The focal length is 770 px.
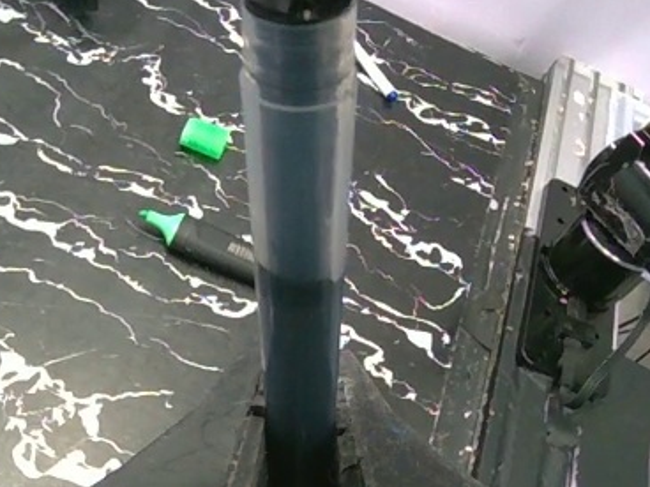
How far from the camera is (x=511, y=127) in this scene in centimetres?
70.0

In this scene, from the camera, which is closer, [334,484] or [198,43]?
[334,484]

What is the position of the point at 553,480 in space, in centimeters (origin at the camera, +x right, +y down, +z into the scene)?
(14.6, 15.3, 48.6)

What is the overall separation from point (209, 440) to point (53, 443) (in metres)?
0.339

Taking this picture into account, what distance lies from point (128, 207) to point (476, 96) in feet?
1.165

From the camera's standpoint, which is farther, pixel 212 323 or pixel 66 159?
pixel 66 159

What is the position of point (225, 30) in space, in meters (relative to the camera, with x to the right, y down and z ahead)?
(-0.085, -0.179, 0.649)

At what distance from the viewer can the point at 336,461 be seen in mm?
89

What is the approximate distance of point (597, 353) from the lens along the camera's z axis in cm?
55.2

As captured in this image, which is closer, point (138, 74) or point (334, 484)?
point (334, 484)

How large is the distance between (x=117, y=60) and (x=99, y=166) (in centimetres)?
11.1

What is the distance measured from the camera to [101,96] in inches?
21.95

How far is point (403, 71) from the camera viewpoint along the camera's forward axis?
0.694 m

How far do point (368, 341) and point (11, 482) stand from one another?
0.761ft

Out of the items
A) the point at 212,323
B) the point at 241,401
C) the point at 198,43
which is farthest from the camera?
the point at 198,43

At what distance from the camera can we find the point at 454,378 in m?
0.510

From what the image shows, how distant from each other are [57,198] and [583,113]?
0.505 metres

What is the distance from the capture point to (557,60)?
78.7 centimetres

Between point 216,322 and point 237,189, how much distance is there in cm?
11.3

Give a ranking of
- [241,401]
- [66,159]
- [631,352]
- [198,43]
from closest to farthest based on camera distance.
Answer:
[241,401]
[66,159]
[631,352]
[198,43]

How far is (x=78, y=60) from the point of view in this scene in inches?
22.48

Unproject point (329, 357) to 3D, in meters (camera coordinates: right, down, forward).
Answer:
(0.001, 0.015, 0.097)

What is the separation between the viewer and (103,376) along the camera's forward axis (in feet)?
1.403
